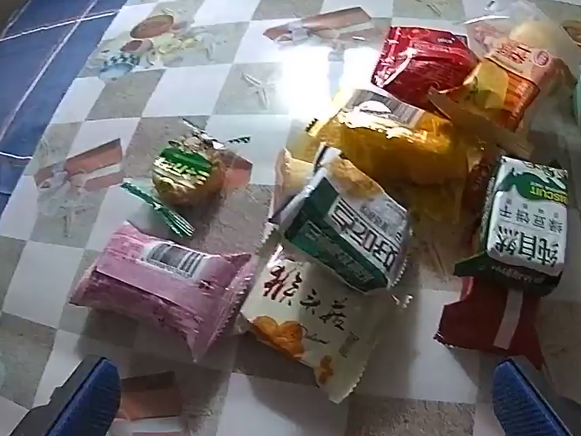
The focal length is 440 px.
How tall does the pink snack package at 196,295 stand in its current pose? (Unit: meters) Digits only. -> 0.037
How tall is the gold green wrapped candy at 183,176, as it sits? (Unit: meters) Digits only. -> 0.023
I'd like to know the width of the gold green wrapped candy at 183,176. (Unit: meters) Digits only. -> 0.047
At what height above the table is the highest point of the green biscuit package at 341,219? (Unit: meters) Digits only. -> 0.061
